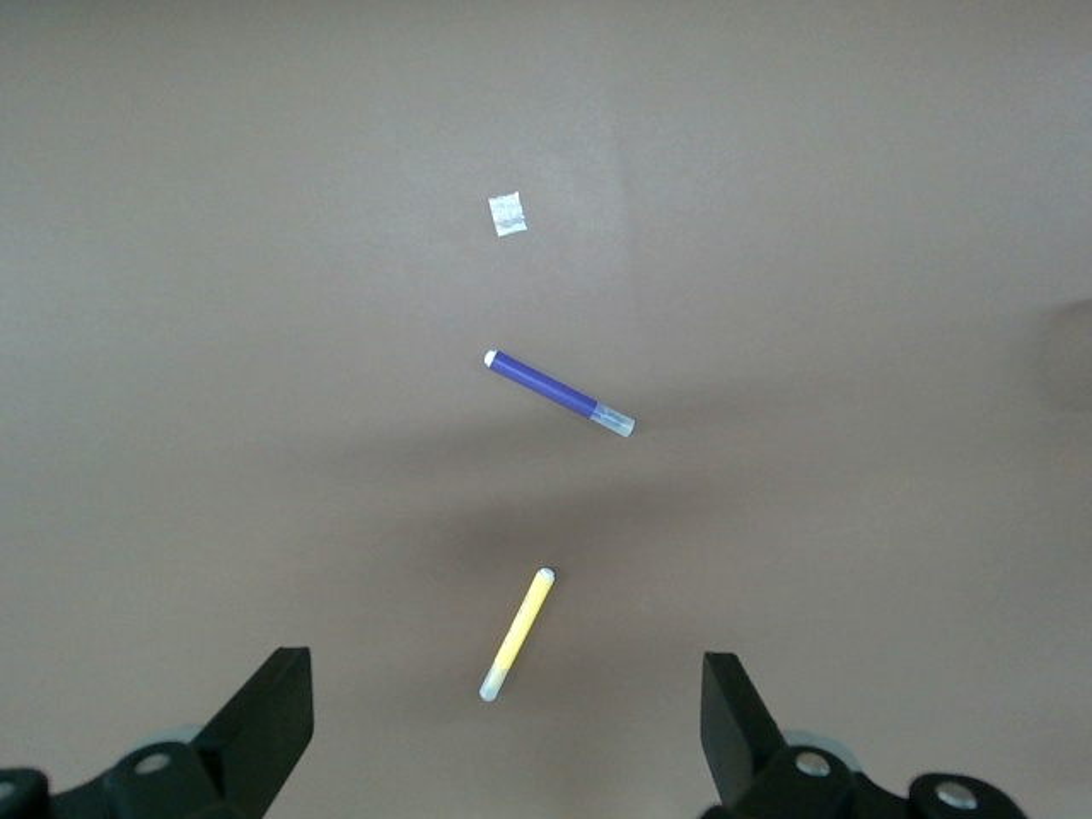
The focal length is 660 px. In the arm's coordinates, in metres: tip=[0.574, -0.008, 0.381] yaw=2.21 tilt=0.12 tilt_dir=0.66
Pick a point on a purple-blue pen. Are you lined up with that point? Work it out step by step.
Purple-blue pen: at (558, 391)
Where the gripper would land: (537, 395)
Error right in the picture: about 0.017 m
Error up in the picture: about 0.003 m
Picture right, in the arm's axes = (cos(yaw), sin(yaw)) = (cos(2.21), sin(2.21)) = (-0.597, 0.803)
Picture up, in the arm's axes = (-sin(yaw), cos(yaw)) = (-0.803, -0.597)
Move = error right * picture right + error up * picture up = 0.017 * (-0.597, 0.803) + 0.003 * (-0.803, -0.597) = (-0.013, 0.012) m
New position = tip + move = (0.574, -0.008) + (-0.013, 0.012) = (0.561, 0.004) m
Distance to move = sqrt((-0.013)^2 + 0.012^2) = 0.018 m
Lined up (within 0.02 m)? 0.018 < 0.02, so yes
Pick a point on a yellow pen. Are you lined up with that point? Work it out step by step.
Yellow pen: at (519, 633)
Where the gripper would land: (537, 395)
Error right in the picture: about -0.021 m
Error up in the picture: about -0.209 m
Picture right, in the arm's axes = (cos(yaw), sin(yaw)) = (cos(2.21), sin(2.21)) = (-0.597, 0.803)
Picture up, in the arm's axes = (-sin(yaw), cos(yaw)) = (-0.803, -0.597)
Move = error right * picture right + error up * picture up = -0.021 * (-0.597, 0.803) + (-0.209) * (-0.803, -0.597) = (0.180, 0.108) m
New position = tip + move = (0.574, -0.008) + (0.180, 0.108) = (0.754, 0.100) m
Distance to move = sqrt(0.180^2 + 0.108^2) = 0.210 m
Lined up (within 0.02 m)? 0.210 >= 0.02, so no
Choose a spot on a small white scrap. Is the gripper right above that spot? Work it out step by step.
Small white scrap: at (505, 212)
Where the gripper would land: (537, 395)
Error right in the picture: about -0.021 m
Error up in the picture: about 0.144 m
Picture right, in the arm's axes = (cos(yaw), sin(yaw)) = (cos(2.21), sin(2.21)) = (-0.597, 0.803)
Picture up, in the arm's axes = (-sin(yaw), cos(yaw)) = (-0.803, -0.597)
Move = error right * picture right + error up * picture up = -0.021 * (-0.597, 0.803) + 0.144 * (-0.803, -0.597) = (-0.103, -0.103) m
New position = tip + move = (0.574, -0.008) + (-0.103, -0.103) = (0.471, -0.111) m
Distance to move = sqrt((-0.103)^2 + (-0.103)^2) = 0.146 m
Lined up (within 0.02 m)? 0.146 >= 0.02, so no
